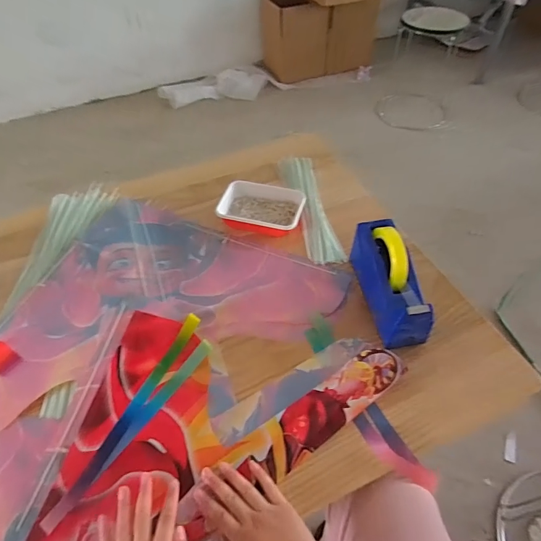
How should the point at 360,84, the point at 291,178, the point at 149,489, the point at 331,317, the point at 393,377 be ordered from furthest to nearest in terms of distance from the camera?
the point at 360,84 → the point at 291,178 → the point at 331,317 → the point at 393,377 → the point at 149,489

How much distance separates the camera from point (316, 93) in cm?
220.2

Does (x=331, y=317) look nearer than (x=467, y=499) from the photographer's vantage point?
Yes

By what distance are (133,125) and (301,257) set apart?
1.644m

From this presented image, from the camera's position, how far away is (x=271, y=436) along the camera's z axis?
54.8 cm

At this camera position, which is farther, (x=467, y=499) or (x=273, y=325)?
(x=467, y=499)

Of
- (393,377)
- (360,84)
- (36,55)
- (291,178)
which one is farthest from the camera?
(360,84)

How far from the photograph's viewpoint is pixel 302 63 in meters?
2.185

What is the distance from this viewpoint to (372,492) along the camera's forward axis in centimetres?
51.8

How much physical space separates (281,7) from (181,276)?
184.2cm

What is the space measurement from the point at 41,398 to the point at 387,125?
6.617ft

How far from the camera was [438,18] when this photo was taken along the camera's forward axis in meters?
1.720

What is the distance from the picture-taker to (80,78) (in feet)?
6.751

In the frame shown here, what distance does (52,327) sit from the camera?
2.158 feet

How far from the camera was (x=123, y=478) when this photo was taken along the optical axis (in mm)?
508

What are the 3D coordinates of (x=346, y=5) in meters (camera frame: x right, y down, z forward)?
(0.387, -1.344, 1.988)

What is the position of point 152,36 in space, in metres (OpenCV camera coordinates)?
(-0.623, -1.234, 2.061)

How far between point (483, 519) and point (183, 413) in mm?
795

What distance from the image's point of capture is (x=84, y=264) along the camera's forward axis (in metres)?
0.731

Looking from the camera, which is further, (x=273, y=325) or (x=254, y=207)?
(x=254, y=207)

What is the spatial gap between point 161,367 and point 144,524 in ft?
0.694

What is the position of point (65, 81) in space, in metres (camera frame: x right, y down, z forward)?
(-1.070, -0.986, 2.045)

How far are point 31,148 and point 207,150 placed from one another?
86.6 cm
